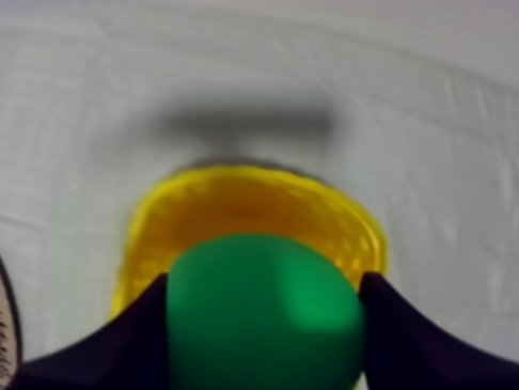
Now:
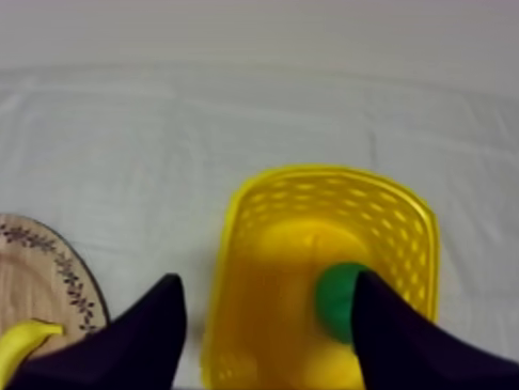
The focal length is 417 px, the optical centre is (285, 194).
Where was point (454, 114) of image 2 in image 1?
[430, 88]
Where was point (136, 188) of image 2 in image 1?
[43, 149]
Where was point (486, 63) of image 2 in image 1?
[481, 38]
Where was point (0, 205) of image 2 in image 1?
out of view
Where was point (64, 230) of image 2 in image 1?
out of view
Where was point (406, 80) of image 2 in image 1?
[381, 38]
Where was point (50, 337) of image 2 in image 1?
out of view
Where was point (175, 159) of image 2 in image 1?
[89, 116]
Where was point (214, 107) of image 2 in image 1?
[141, 50]
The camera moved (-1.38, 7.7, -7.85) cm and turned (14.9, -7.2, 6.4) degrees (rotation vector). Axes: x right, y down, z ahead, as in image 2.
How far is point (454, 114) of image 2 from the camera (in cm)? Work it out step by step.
In image 1: (430, 88)
Lens distortion: too large to triangulate
Depth by eye ≈ 49.3 cm
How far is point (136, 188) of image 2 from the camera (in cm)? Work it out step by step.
In image 1: (43, 149)
Lens distortion: too large to triangulate
Depth by eye ≈ 42.9 cm
